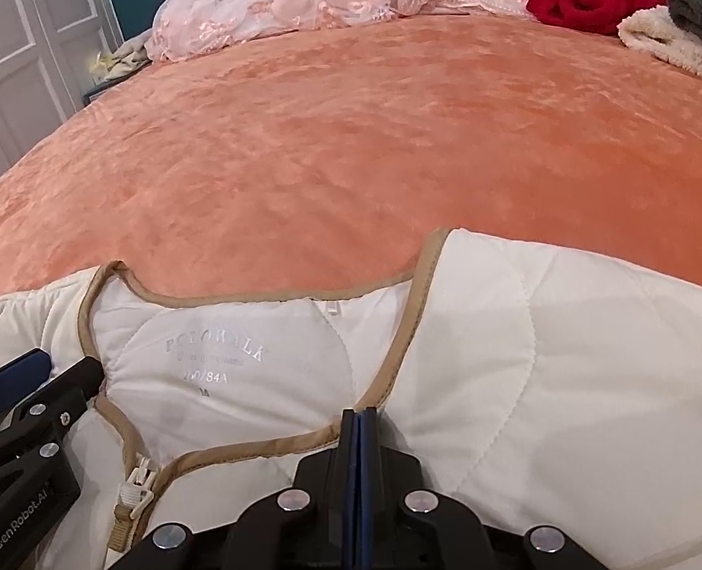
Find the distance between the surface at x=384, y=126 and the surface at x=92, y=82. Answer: 168.5 cm
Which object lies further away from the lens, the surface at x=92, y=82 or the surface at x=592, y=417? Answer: The surface at x=92, y=82
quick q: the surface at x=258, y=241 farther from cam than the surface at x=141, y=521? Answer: Yes
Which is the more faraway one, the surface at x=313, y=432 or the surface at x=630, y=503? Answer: The surface at x=313, y=432
